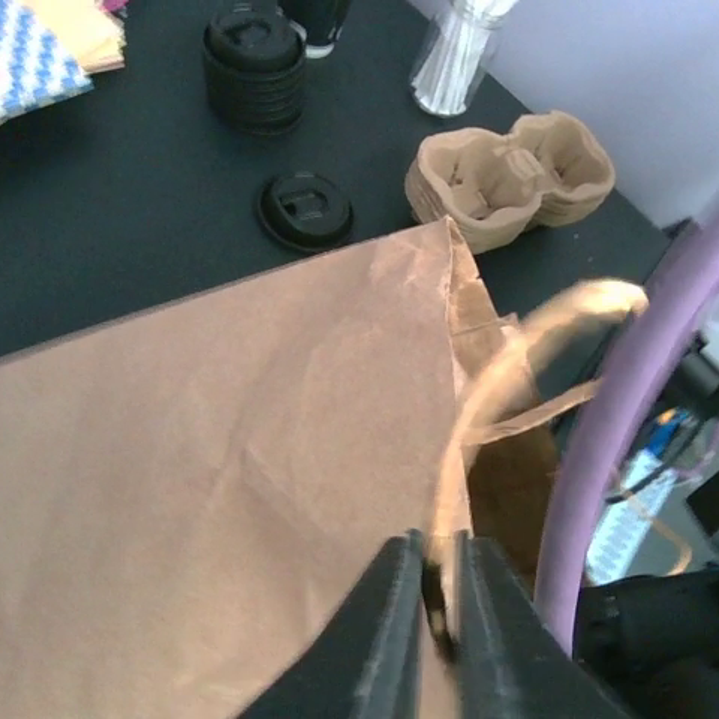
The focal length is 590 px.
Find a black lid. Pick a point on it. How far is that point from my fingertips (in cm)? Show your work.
Where the fingertips would meet: at (439, 566), depth ≈ 9.6 cm
Black lid: at (303, 208), depth ≈ 51.4 cm
Forward = object depth - fingertip depth = 51.4 - 9.6 = 41.8 cm
Right of the fingertips ≈ -11.7 cm
Down from the fingertips ≈ -16.9 cm
Total distance = √(forward² + right² + down²) = √(41.8² + (-11.7)² + (-16.9)²) = 46.6 cm
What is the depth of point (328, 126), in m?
0.589
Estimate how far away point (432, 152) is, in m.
0.515
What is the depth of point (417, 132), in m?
0.633
